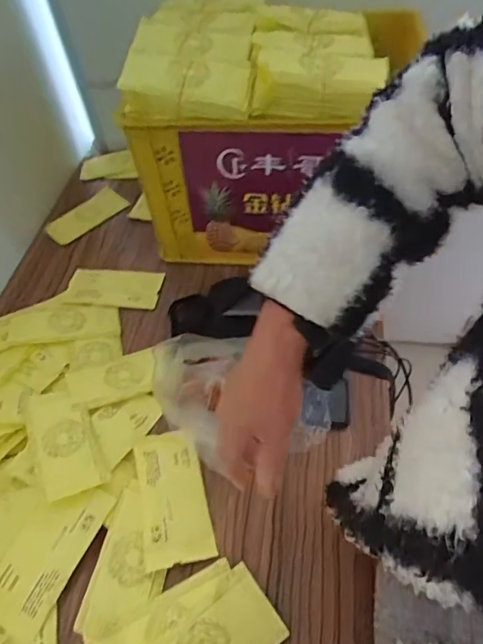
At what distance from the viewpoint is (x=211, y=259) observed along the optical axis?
0.873 metres

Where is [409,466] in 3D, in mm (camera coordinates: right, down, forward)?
(97, 84, 268)

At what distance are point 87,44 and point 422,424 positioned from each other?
1.082 meters

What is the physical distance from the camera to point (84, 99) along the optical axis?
3.555ft

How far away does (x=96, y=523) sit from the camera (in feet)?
1.912

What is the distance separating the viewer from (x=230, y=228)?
2.630 feet

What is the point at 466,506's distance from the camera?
0.209 m

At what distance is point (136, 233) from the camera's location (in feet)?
3.227

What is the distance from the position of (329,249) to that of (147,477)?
429 mm

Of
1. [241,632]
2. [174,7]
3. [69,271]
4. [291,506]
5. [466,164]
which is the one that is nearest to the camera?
[466,164]

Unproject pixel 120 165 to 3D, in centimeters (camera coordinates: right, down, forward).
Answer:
(-28.6, -36.9, 109.2)

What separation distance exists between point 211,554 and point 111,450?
0.199 meters

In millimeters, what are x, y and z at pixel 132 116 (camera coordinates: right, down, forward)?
(-155, -291, 654)

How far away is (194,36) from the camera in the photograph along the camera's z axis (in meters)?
0.705

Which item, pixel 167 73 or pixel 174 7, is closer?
pixel 167 73

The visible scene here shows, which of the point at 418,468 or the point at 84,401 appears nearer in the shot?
the point at 418,468

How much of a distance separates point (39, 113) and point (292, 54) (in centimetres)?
66.6

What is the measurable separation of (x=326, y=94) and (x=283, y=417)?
463 millimetres

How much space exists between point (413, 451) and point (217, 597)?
1.236ft

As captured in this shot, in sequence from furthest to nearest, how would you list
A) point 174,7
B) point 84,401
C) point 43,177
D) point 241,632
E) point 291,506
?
point 43,177
point 174,7
point 84,401
point 291,506
point 241,632

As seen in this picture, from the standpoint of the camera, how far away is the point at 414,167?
305 mm

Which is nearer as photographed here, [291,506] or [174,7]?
[291,506]

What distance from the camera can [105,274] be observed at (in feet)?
2.888
